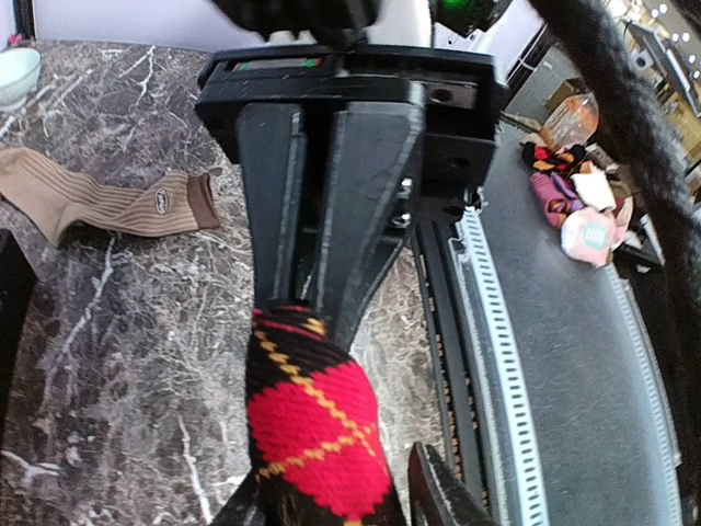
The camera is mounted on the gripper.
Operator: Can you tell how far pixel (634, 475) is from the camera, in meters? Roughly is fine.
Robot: 0.37
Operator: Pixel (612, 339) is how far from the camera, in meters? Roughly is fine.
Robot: 0.50
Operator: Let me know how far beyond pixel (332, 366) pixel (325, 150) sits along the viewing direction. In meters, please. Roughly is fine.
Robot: 0.02
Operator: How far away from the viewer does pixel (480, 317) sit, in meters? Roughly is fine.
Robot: 0.43
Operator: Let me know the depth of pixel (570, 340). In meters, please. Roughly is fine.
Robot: 0.46
